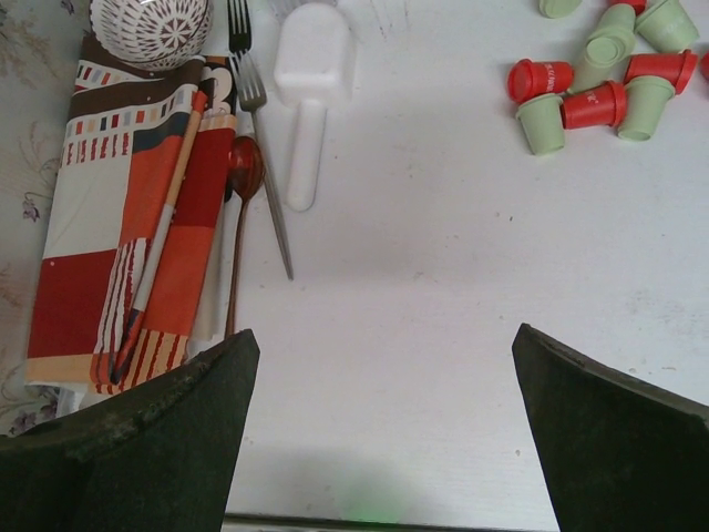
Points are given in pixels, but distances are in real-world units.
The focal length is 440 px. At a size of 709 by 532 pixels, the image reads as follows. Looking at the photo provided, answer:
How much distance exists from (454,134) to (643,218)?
0.17 m

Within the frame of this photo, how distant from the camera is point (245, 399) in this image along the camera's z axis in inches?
5.16

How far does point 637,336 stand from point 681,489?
12.36 inches

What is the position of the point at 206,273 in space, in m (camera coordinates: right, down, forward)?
(-0.127, 0.005, 0.369)

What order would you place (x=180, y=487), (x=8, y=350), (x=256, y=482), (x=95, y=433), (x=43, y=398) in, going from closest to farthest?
1. (x=95, y=433)
2. (x=180, y=487)
3. (x=256, y=482)
4. (x=8, y=350)
5. (x=43, y=398)

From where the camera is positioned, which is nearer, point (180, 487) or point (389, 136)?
point (180, 487)

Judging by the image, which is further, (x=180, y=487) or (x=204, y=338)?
(x=204, y=338)

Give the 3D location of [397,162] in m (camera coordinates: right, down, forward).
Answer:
(0.037, -0.094, 0.386)

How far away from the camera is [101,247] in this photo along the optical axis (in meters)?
0.39

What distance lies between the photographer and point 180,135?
1.257ft

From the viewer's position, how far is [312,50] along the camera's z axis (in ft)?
1.22

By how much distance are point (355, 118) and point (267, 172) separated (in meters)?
0.10

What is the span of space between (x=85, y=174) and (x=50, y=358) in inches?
6.78

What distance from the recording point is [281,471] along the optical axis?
1.151 ft

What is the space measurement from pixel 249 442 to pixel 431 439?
14.9cm

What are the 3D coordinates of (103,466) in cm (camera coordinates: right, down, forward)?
(-3.7, 2.9, 6.4)

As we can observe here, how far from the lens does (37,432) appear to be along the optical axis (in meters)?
0.07

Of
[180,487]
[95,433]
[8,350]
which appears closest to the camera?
[95,433]

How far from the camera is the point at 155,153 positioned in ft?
1.28

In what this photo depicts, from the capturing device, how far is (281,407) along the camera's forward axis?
14.19 inches

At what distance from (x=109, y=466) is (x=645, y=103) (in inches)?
16.27

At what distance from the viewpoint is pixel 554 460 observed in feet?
0.35
